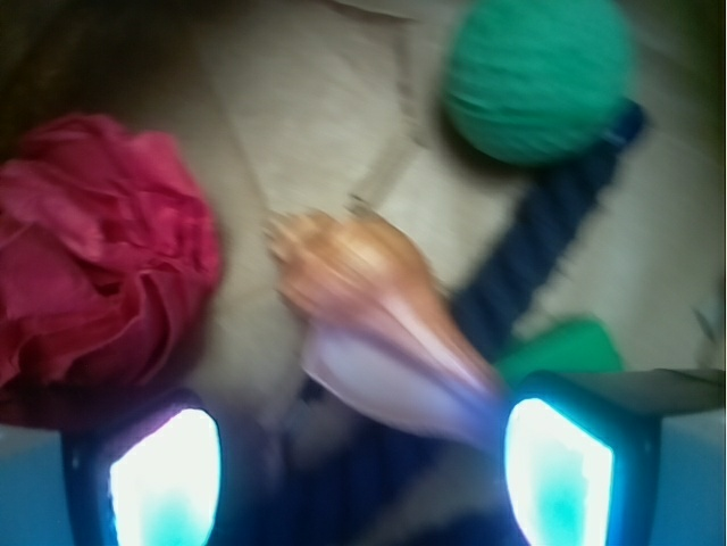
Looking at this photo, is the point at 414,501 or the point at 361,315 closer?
the point at 361,315

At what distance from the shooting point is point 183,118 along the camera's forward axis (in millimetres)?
99

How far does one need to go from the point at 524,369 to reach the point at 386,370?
3.6 cm

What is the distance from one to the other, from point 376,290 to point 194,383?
0.056 metres

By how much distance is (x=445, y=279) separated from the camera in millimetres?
96

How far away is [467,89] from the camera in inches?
3.05

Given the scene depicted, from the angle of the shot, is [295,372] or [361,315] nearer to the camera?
[361,315]

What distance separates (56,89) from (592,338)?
158 millimetres

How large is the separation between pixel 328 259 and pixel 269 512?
63 millimetres

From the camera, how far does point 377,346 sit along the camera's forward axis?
2.87 inches

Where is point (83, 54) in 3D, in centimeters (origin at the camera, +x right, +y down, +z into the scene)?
(-7.6, -6.6, 10.1)

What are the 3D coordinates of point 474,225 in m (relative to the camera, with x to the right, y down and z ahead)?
(0.034, -0.014, 0.097)

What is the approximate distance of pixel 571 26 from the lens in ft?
0.210

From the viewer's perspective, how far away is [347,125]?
0.325 feet

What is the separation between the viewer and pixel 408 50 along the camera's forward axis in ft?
0.326

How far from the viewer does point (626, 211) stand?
9.7 cm

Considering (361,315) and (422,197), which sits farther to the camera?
(422,197)

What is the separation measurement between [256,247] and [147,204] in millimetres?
27

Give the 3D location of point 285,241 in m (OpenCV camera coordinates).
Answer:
(-0.012, -0.008, 0.077)

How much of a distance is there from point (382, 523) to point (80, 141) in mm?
119

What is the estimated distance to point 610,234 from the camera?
0.317 ft
